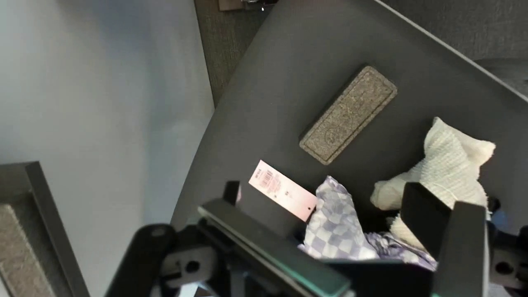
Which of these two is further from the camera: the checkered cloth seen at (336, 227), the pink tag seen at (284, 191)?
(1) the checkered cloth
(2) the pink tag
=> (2) the pink tag
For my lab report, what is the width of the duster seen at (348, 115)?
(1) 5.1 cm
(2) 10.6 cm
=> (1) 5.1 cm
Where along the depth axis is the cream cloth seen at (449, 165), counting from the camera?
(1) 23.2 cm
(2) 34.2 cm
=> (2) 34.2 cm
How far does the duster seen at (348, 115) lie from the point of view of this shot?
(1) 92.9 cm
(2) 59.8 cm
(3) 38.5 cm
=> (3) 38.5 cm
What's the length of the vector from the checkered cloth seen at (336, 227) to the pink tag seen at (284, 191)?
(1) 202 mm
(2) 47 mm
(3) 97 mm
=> (3) 97 mm
